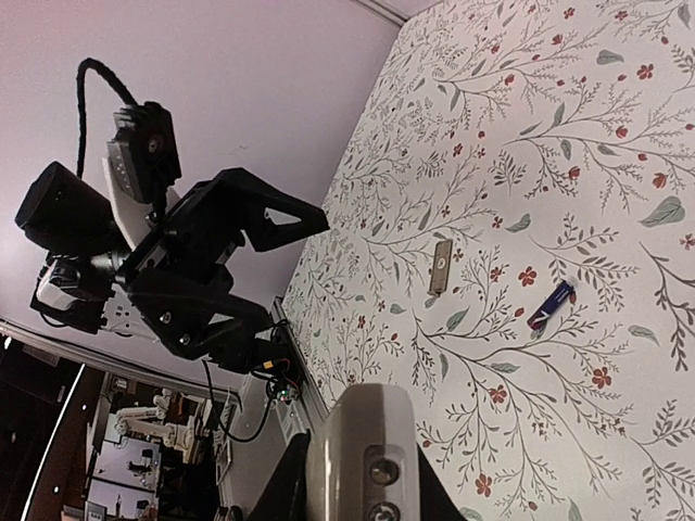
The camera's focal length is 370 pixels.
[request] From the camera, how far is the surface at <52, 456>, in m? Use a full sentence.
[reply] Looking through the camera, the surface at <52, 456> is about 3.187 m away.
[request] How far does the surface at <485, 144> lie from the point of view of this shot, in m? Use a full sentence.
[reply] The camera sees the surface at <485, 144> at a depth of 0.367 m.
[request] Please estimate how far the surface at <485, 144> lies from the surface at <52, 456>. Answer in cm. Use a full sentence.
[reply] Measured in 3D, the distance from the surface at <485, 144> to the surface at <52, 456> is 549.9 cm.
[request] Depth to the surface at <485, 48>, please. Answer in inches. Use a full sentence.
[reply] From where the picture was taken, the surface at <485, 48> is about 16.2 in away.
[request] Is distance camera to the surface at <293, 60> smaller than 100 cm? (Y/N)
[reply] Y.
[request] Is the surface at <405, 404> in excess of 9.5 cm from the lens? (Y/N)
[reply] N.
